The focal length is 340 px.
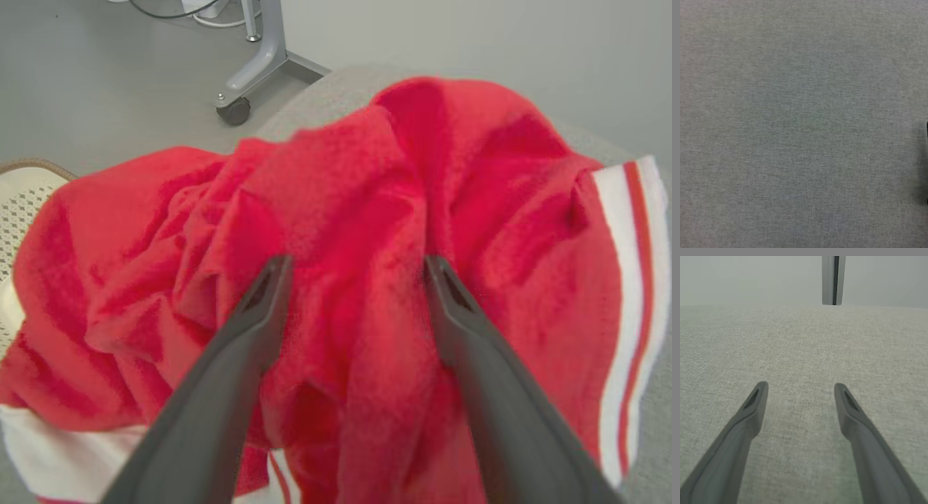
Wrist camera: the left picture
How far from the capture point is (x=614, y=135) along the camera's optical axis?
47.0 centimetres

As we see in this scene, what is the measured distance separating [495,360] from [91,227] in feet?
0.541

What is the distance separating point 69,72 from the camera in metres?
0.895

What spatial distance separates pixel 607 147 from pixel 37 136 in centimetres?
105.7

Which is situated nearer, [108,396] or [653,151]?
[108,396]

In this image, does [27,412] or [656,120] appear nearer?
[27,412]

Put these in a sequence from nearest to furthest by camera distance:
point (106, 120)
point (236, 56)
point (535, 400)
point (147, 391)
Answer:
1. point (535, 400)
2. point (147, 391)
3. point (106, 120)
4. point (236, 56)

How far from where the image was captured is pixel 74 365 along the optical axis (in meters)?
0.144

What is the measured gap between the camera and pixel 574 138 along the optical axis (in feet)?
0.856

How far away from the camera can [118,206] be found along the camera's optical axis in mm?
155

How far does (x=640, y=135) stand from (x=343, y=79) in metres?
0.462

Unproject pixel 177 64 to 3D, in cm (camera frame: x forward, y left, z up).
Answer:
(88.6, 40.3, 47.8)

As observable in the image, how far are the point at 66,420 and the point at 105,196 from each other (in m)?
0.091

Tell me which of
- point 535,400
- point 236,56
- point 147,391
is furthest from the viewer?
point 236,56

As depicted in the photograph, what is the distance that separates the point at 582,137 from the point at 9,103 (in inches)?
47.03

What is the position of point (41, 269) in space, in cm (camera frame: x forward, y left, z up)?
(15.1, 12.4, -0.7)

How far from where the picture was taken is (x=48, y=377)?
14.6cm

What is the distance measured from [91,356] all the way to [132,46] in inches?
42.58

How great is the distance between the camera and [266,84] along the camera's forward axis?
75.0 cm

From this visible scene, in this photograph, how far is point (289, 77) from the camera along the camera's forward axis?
29.76 inches

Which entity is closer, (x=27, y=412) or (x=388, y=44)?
(x=27, y=412)

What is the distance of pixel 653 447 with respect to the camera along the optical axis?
14.2 cm

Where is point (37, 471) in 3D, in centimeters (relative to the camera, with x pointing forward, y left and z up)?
(12.9, 10.8, -7.9)
